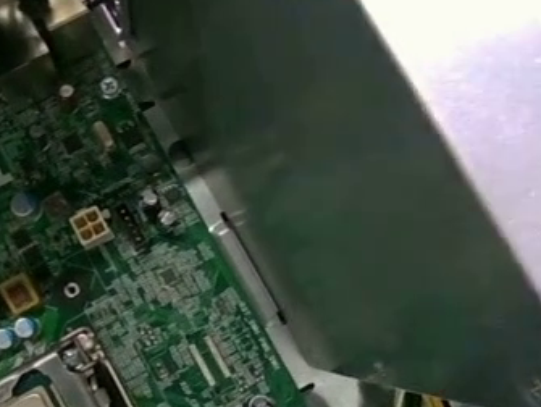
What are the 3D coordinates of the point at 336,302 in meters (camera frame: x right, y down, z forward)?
(0.015, 0.024, 0.155)

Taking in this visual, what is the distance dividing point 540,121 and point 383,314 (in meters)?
0.058

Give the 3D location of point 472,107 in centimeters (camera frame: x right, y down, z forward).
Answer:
(2.4, -1.1, 8.2)

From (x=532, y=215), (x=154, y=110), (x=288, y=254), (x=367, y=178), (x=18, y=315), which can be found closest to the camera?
(x=532, y=215)

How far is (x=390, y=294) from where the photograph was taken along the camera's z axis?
122 mm

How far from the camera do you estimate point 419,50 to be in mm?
82

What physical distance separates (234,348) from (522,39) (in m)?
0.149

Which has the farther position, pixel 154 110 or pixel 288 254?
pixel 154 110

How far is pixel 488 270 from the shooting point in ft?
0.282

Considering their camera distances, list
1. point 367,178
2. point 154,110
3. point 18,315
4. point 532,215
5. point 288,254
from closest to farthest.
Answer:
1. point 532,215
2. point 367,178
3. point 288,254
4. point 18,315
5. point 154,110

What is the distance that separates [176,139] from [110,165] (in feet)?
0.090

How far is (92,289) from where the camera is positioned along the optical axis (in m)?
0.205

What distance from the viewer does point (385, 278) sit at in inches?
4.70

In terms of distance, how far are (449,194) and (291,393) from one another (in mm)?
141

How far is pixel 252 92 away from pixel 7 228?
113 millimetres

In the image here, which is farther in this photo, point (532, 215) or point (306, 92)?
point (306, 92)

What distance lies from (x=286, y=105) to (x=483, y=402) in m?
0.062

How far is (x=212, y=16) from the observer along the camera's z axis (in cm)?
13.5

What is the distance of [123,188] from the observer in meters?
0.214

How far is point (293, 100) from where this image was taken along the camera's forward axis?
118mm

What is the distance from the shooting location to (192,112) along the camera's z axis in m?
0.193

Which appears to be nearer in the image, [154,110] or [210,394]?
[210,394]

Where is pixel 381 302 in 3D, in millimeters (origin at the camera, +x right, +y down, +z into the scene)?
(21, 19, 127)
